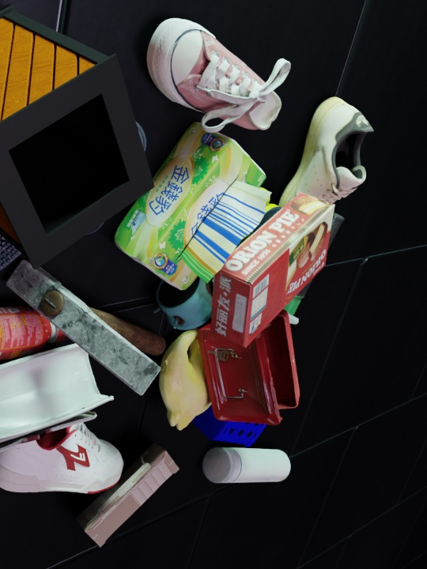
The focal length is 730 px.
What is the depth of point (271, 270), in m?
0.986
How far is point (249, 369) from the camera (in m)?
1.067
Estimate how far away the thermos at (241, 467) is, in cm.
142.1
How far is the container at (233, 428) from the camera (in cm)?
125.6
